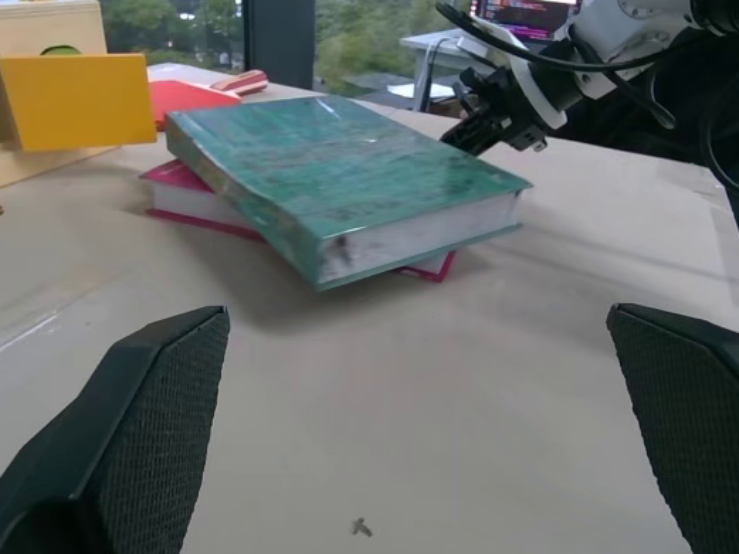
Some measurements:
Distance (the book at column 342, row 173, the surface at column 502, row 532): 24.3 centimeters
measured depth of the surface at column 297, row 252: 31.1 centimeters
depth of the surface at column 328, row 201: 33.3 centimeters
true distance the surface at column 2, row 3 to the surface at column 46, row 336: 27.1 centimeters
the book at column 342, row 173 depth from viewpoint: 37.5 centimeters
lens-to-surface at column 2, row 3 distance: 39.9 centimeters
